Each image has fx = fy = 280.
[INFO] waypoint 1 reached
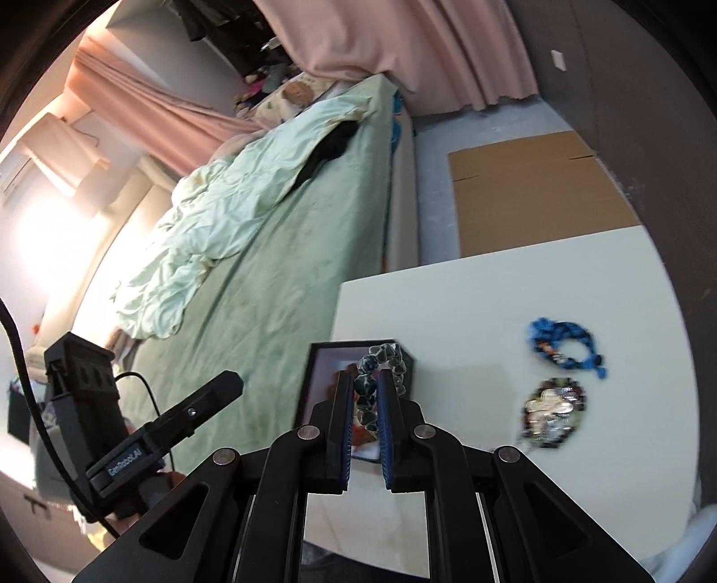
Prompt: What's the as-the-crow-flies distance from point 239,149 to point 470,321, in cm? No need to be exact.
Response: 162 cm

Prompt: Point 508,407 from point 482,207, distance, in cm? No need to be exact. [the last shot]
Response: 88 cm

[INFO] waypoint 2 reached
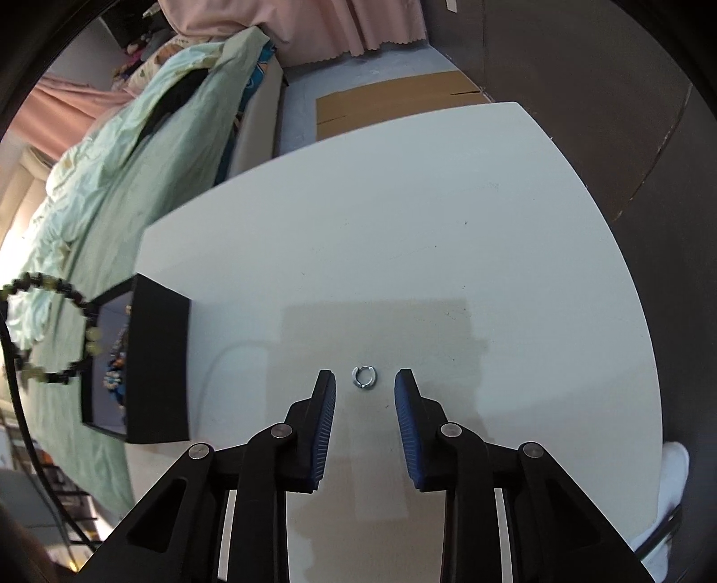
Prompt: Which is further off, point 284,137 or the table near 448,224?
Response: point 284,137

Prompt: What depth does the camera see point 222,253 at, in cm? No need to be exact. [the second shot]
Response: 20 cm

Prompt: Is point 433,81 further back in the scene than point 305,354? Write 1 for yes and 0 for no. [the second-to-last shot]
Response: 1

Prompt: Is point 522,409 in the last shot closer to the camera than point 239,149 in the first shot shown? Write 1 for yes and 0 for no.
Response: 1

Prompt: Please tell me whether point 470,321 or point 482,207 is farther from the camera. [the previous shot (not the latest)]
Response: point 482,207

